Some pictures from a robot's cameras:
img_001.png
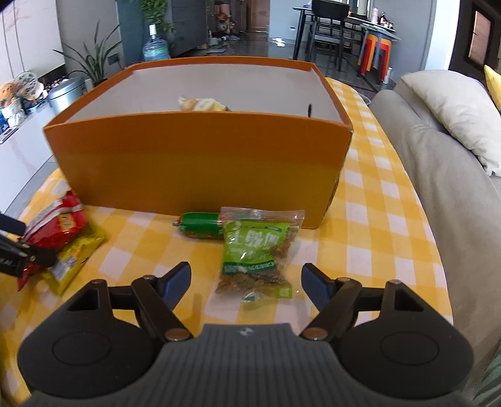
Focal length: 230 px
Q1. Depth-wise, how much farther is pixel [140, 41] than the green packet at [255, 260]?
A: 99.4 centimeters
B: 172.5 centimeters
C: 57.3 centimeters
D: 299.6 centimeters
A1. B: 172.5 centimeters

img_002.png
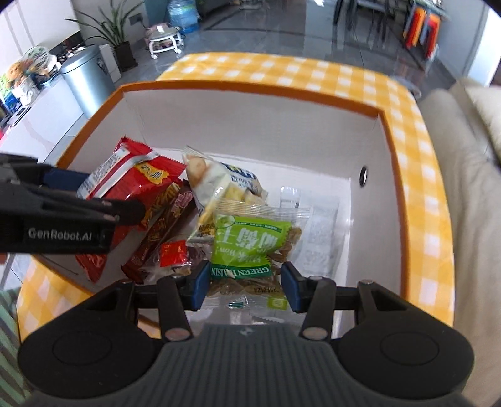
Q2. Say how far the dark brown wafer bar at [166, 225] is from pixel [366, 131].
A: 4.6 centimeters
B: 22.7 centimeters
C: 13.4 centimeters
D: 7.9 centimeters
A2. B: 22.7 centimeters

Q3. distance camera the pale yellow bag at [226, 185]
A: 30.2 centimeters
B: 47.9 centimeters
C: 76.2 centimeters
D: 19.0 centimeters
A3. D: 19.0 centimeters

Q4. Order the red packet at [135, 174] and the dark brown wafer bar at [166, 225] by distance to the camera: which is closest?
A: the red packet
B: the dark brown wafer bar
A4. A: the red packet

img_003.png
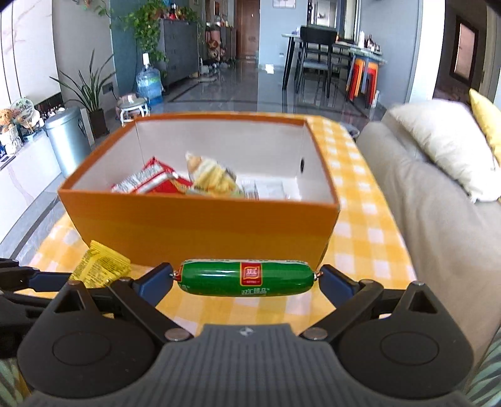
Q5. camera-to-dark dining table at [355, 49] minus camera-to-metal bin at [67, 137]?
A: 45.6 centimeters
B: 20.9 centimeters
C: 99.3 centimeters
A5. C: 99.3 centimeters

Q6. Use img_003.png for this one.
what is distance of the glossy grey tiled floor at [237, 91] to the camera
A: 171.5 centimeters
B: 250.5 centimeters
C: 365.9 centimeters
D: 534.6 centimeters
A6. B: 250.5 centimeters

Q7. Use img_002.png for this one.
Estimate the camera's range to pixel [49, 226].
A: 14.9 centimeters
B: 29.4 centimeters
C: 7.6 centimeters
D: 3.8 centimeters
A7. C: 7.6 centimeters

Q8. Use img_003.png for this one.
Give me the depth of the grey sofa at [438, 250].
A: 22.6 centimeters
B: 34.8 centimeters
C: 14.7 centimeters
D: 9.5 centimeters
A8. B: 34.8 centimeters

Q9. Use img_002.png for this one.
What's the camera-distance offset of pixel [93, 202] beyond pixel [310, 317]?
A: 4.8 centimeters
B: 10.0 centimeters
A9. A: 4.8 centimeters

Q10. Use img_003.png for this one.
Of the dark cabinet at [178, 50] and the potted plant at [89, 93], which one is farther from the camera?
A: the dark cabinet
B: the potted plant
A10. A: the dark cabinet

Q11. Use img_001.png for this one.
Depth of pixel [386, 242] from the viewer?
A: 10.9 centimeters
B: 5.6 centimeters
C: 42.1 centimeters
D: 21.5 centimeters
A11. D: 21.5 centimeters

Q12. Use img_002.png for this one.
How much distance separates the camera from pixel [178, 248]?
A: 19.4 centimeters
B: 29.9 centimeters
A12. A: 19.4 centimeters

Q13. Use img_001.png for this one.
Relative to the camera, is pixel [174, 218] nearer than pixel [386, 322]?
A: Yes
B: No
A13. B: No

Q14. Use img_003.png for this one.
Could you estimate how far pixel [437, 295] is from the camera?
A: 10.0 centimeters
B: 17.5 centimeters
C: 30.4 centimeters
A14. C: 30.4 centimeters

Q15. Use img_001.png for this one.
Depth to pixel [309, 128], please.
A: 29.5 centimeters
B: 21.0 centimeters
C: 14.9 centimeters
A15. C: 14.9 centimeters

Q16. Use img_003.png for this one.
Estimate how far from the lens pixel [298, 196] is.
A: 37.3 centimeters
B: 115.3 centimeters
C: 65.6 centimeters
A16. A: 37.3 centimeters

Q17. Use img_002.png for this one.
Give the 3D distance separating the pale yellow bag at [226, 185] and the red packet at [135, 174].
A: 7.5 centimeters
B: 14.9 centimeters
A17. A: 7.5 centimeters

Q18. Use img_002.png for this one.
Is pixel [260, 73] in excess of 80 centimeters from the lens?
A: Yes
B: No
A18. B: No

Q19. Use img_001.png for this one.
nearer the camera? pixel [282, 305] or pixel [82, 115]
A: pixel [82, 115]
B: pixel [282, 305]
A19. B: pixel [282, 305]

